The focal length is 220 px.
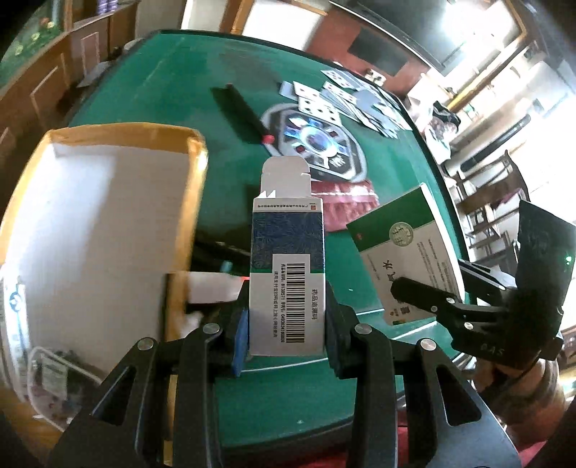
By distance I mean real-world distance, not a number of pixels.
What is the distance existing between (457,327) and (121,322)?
255 mm

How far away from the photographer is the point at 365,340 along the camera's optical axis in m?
0.07

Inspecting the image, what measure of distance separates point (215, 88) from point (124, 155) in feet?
0.69

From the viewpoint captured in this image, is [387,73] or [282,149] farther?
[387,73]

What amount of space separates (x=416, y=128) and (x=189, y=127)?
649 millimetres

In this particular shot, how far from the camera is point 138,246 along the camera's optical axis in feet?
0.55

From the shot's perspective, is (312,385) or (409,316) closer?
(409,316)

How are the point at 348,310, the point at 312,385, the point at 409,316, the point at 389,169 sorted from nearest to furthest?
the point at 348,310 → the point at 409,316 → the point at 312,385 → the point at 389,169

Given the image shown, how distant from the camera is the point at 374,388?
4.9 centimetres

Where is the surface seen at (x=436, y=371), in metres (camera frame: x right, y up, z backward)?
(0.051, -0.046, -0.051)

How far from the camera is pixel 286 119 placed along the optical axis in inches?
12.78

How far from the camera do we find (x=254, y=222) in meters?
0.10

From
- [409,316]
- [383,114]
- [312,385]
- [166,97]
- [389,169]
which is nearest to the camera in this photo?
[409,316]

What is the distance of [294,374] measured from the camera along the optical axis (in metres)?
0.19

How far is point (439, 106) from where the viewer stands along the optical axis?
54.84 inches

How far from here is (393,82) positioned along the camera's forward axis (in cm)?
144.1

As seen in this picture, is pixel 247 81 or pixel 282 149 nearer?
pixel 282 149

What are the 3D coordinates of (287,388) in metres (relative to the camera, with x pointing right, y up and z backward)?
(0.002, -0.153, -0.185)

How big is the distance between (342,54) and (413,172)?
1478 mm

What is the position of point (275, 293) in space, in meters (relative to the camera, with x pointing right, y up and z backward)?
(-0.005, -0.026, -0.096)

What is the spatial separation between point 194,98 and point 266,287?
327mm

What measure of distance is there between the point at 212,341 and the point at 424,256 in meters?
0.14

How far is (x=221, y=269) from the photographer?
0.640ft
